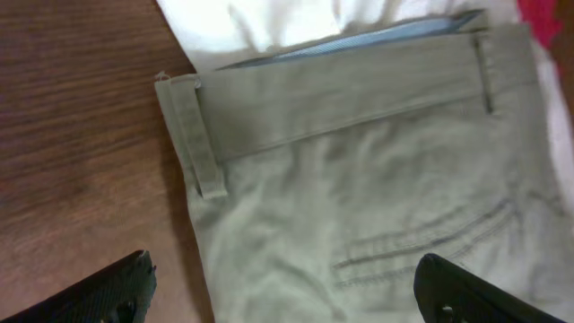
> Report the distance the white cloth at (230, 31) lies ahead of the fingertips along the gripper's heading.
around 7.4 cm
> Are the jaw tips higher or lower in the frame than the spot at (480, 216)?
lower
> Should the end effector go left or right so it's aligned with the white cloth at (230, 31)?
left
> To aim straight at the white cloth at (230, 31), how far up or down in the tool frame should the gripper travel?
6.9 cm up
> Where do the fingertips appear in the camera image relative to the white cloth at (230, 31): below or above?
below
